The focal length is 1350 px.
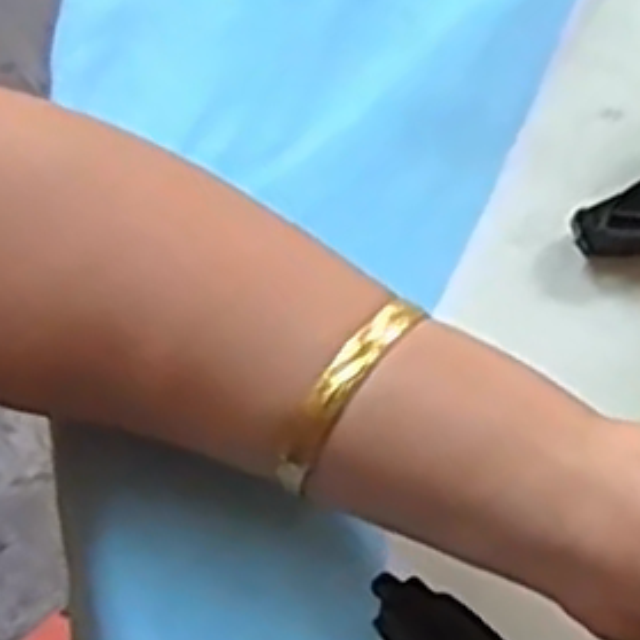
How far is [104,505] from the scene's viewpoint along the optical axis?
1.145 ft

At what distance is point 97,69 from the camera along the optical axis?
417mm

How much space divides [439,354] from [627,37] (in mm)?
174

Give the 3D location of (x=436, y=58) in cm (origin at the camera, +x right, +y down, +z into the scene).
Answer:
(3.7, -8.2, 42.7)

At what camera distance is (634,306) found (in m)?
0.39

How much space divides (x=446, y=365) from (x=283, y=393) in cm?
3.7

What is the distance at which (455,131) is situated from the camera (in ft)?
1.36

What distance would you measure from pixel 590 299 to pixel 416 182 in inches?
2.41

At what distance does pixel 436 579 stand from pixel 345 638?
2.8 centimetres

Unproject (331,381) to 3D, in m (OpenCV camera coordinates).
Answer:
(0.002, 0.014, 0.306)

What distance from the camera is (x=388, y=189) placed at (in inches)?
15.88

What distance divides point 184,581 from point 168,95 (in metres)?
0.15

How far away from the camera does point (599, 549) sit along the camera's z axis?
281 millimetres

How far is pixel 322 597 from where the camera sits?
34.1cm

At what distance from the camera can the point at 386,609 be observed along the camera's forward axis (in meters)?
0.34

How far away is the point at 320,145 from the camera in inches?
16.04

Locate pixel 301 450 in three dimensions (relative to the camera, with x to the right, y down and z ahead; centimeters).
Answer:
(-0.4, 3.0, 31.2)

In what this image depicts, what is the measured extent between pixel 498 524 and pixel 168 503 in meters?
0.10
